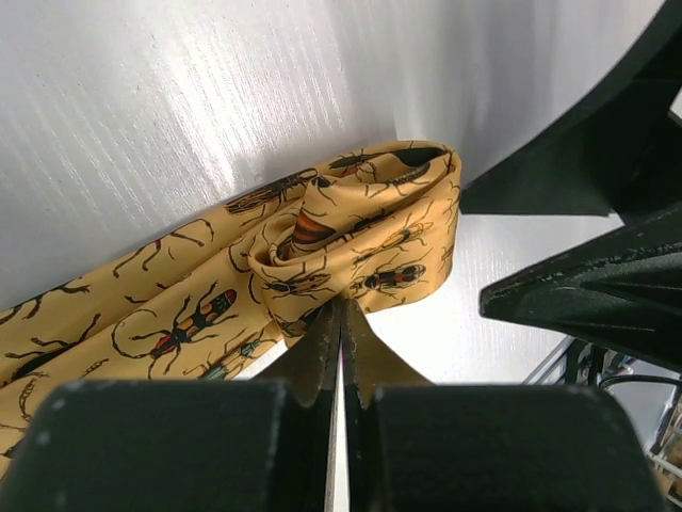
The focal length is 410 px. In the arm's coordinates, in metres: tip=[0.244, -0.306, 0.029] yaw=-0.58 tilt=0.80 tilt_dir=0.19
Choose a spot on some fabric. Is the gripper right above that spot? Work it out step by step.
Fabric: pixel (358, 224)
Spot straight below the gripper: (315, 288)
Offset right in the image ≈ -0.004 m
Offset up in the image ≈ 0.034 m
Image right, in the arm's axes = (cos(yaw), sin(yaw)) = (cos(-0.58), sin(-0.58)) = (0.836, -0.548)
Image up, in the arm's axes = (-sin(yaw), cos(yaw)) = (0.548, 0.836)
Move = offset right × image right + offset up × image up = -0.004 × (0.836, -0.548) + 0.034 × (0.548, 0.836) = (0.015, 0.031) m
New position = tip + move = (0.244, -0.306) + (0.015, 0.031) = (0.259, -0.275) m
Length of the move = √(0.015² + 0.031²) = 0.034 m
Lined up (within 0.02 m)? 0.034 ≥ 0.02, so no
